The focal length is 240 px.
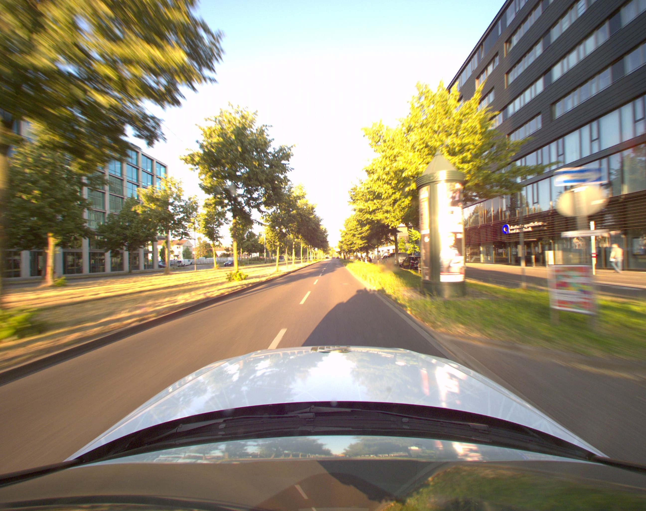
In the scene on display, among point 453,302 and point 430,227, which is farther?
point 430,227

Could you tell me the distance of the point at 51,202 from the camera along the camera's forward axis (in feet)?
46.1

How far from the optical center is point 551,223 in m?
21.1

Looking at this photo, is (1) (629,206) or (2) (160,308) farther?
(1) (629,206)

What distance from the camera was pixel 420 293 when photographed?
30.3ft

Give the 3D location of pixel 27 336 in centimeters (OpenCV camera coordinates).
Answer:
(-519, 140, 417)

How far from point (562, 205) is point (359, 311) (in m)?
24.3

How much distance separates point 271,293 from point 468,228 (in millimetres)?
33025

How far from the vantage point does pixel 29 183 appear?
1396cm

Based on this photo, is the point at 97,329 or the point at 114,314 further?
the point at 114,314

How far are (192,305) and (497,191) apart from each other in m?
12.8

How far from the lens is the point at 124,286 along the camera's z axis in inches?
538

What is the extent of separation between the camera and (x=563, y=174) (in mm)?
4649

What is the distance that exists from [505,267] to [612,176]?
9684mm

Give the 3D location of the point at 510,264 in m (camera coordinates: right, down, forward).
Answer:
(20.03, 1.12, 26.43)

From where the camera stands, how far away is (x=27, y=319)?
4195 millimetres

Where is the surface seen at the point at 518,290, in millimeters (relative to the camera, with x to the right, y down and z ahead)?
(7274, 1369, 9202)

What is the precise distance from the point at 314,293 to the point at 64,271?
50994mm

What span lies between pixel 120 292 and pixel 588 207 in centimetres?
3037

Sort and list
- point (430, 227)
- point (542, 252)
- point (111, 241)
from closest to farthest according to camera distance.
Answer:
1. point (430, 227)
2. point (542, 252)
3. point (111, 241)

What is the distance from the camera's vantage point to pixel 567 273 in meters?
15.8

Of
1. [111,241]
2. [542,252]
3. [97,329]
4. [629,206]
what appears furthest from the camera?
[111,241]

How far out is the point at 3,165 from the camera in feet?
13.9
